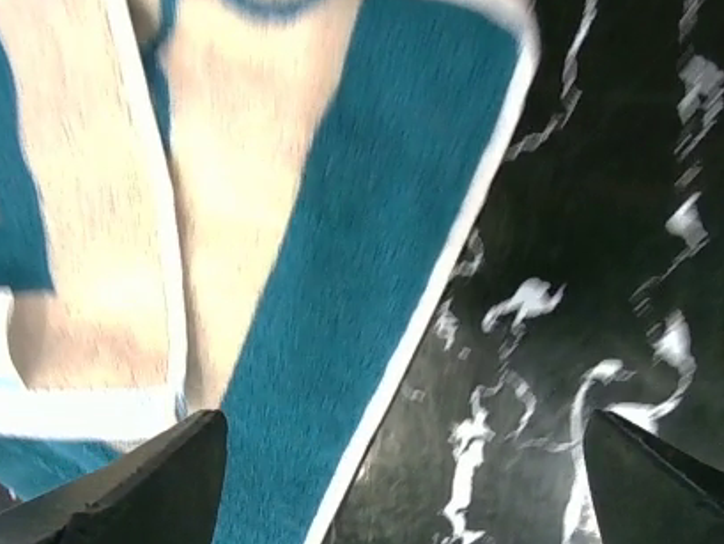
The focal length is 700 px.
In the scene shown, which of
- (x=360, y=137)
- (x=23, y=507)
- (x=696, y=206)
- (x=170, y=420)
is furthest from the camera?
(x=170, y=420)

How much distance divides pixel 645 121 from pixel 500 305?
0.06 m

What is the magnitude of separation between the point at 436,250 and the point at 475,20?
0.06m

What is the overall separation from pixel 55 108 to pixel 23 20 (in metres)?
0.03

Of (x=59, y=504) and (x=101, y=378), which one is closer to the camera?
(x=59, y=504)

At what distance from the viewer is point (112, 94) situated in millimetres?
219

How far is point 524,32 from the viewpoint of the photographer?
0.590 ft

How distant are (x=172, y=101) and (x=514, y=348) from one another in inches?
4.93

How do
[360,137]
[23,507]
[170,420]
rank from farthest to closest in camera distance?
[170,420] > [360,137] > [23,507]

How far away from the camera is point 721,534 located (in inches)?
3.12

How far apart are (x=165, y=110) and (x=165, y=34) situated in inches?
0.84

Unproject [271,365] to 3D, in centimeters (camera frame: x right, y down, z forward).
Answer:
(-2.9, 3.1, 22.6)

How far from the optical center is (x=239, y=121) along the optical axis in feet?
0.70

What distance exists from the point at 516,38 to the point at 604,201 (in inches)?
1.90

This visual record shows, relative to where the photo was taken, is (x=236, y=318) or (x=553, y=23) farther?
(x=236, y=318)

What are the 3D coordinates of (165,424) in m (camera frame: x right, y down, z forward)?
(-0.064, 0.050, 0.226)

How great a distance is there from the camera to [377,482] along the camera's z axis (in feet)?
0.74

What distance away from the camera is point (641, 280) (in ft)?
0.61

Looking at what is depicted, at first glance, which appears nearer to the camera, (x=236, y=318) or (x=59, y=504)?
(x=59, y=504)

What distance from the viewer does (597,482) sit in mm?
135

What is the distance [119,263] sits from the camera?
0.779 ft

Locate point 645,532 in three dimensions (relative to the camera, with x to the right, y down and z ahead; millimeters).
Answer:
(46, 42, 106)

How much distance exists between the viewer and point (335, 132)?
0.20 m
